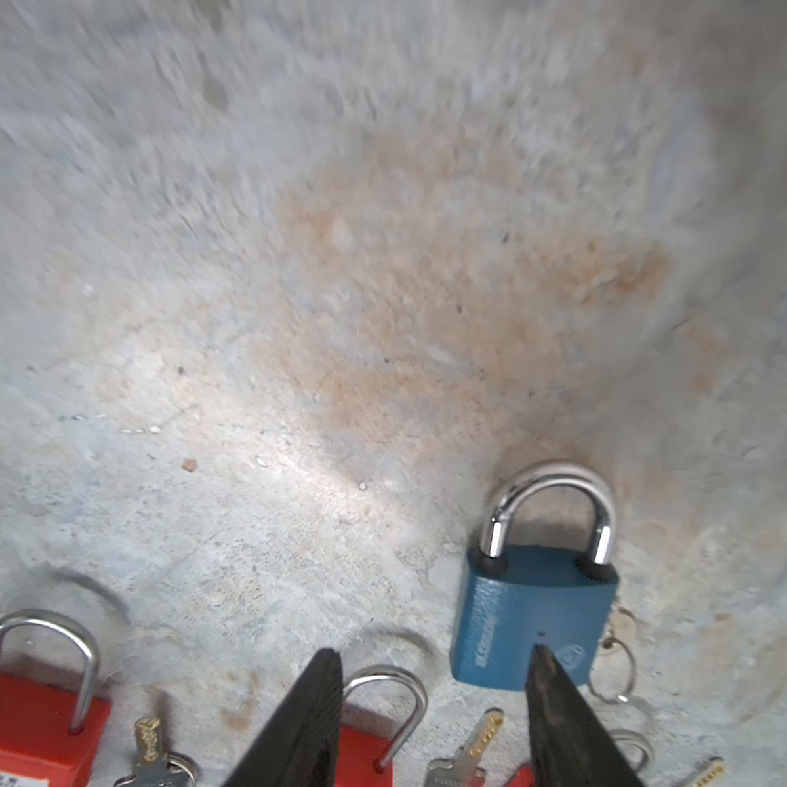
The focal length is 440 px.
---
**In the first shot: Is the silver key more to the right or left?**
left

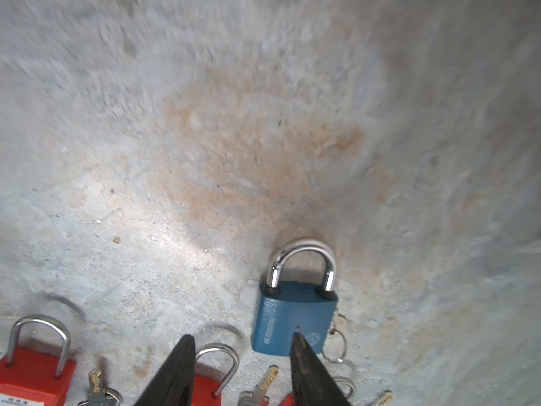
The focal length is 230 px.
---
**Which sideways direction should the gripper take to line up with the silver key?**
left

